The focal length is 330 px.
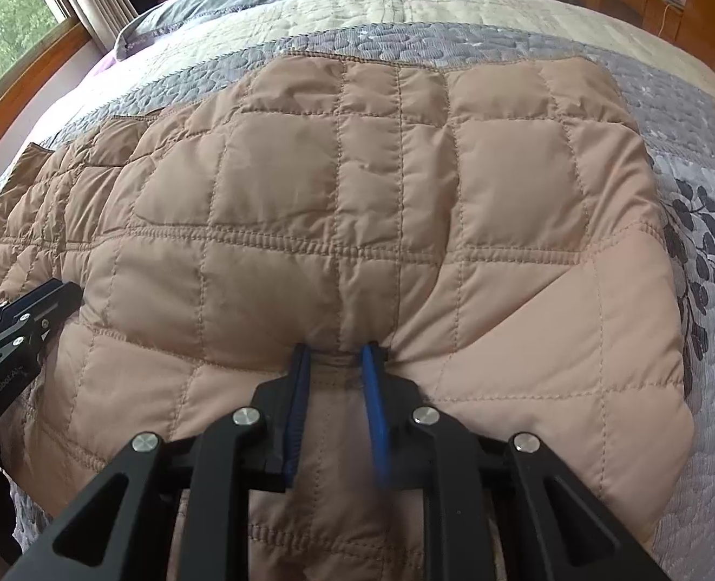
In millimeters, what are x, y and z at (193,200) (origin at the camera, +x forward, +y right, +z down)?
(125, -69, -38)

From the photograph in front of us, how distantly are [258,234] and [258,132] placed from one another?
0.155ft

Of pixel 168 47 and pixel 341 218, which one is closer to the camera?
pixel 341 218

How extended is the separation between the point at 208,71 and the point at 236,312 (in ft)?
0.897

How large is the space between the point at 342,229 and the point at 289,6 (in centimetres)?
40.8

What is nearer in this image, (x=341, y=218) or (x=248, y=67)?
(x=341, y=218)

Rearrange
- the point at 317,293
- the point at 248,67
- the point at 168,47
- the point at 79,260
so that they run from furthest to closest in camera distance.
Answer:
the point at 168,47 > the point at 248,67 > the point at 79,260 > the point at 317,293

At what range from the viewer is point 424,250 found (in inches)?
4.76

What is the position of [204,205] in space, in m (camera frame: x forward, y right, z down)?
(0.123, -0.063, -0.035)

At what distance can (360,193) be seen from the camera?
0.405 feet

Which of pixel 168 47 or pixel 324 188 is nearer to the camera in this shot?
pixel 324 188

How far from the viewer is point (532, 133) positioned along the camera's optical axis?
4.60 inches

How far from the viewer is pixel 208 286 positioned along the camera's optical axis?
120mm

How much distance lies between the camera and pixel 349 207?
4.84 inches

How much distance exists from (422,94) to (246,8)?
0.686 meters

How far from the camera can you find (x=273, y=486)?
0.065m

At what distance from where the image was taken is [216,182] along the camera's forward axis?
12.3cm

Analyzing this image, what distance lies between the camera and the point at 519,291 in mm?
113

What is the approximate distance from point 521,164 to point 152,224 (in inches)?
6.35

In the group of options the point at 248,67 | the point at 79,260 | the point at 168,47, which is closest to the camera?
the point at 79,260

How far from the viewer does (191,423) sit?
10.8cm

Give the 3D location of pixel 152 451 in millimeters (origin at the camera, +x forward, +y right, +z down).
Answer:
(60, -46, 38)

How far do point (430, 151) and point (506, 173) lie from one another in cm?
3.3
